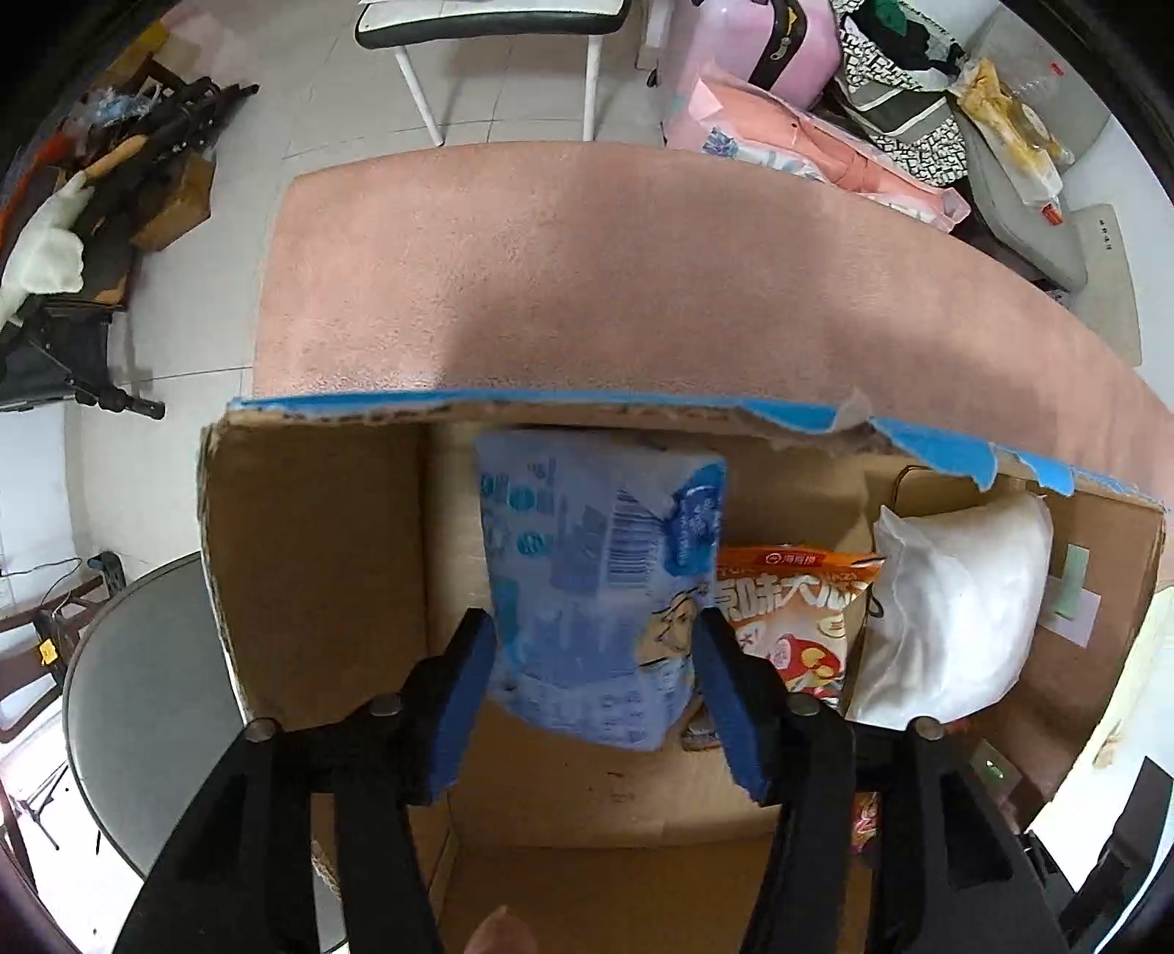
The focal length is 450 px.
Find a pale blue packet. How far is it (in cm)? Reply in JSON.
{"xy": [599, 580], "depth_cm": 12.1}
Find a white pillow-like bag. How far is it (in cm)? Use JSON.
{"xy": [954, 610], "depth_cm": 12.1}
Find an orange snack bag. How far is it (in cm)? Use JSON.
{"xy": [797, 617], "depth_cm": 13.5}
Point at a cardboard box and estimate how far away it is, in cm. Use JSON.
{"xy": [316, 544], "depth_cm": 9.5}
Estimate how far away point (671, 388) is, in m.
0.16
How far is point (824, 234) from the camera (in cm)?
15.0
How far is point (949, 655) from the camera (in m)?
0.12
